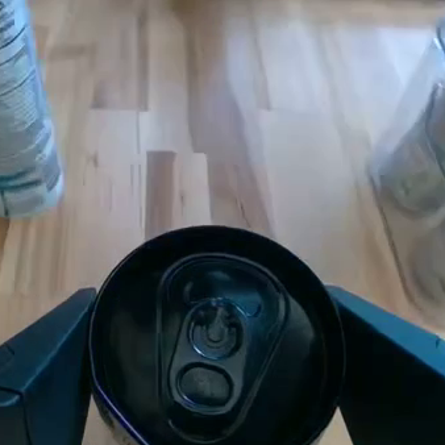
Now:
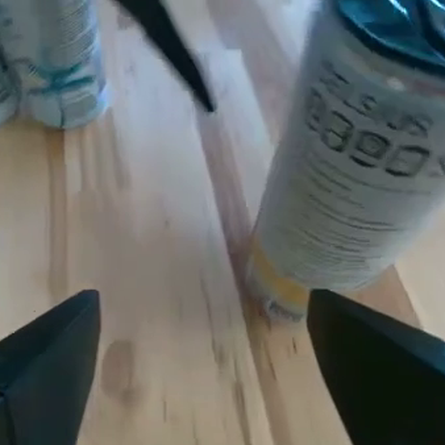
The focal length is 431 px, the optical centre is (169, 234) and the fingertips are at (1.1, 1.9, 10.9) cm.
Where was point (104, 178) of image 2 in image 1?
[38, 278]
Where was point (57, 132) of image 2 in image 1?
[2, 219]
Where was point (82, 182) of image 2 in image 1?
[15, 280]
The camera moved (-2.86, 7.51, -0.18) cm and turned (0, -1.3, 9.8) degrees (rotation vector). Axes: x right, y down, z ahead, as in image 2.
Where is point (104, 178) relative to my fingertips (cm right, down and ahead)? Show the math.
In image 1: (38, 278)
Lens distortion: small
Corrected for the turn = (38, 278) rotated by (0, 1.3, -9.8) degrees = (58, 298)
Shift in y = 298 − 178 = 120 px
Pixels from centre = 298 − 234 = 64 px
Depth = (focal length × move down − pixels from centre × move ahead) / shift = (431 × 7.51 − 64 × (-0.18)) / 120 = (3236.81 − (-11.52)) / 120 = 3248.33 / 120 = 27.1 cm
Right of the camera = (x − centre x) × depth / focal length = (104 − 169) × 27.1 / 431 = -4.1 cm
Down from the camera = (y − centre y) × depth / focal length = (178 − 234) × 27.1 / 431 = -3.5 cm
From the fingertips = (right, down, depth) − fingertips = (-4.1, -3.5, 27.1) − (1.1, 1.9, 10.9) = (-5.2, -5.4, 16.2) cm
Is that point where the fingertips would close? no
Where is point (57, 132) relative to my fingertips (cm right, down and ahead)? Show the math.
In image 1: (2, 219)
Lens distortion: small
Corrected for the turn = (2, 219) rotated by (0, 1.3, -9.8) degrees = (13, 247)
Shift in y = 247 − 132 = 115 px
Pixels from centre = 247 − 234 = 13 px
Depth = (focal length × move down − pixels from centre × move ahead) / shift = (431 × 7.51 − 13 × (-0.18)) / 115 = (3236.81 − (-2.34)) / 115 = 3239.15 / 115 = 28.2 cm
Right of the camera = (x − centre x) × depth / focal length = (57 − 169) × 28.2 / 431 = -7.3 cm
Down from the camera = (y − centre y) × depth / focal length = (132 − 234) × 28.2 / 431 = -6.7 cm
From the fingertips = (right, down, depth) − fingertips = (-7.3, -6.7, 28.2) − (1.1, 1.9, 10.9) = (-8.4, -8.6, 17.3) cm
Is that point where the fingertips would close? no
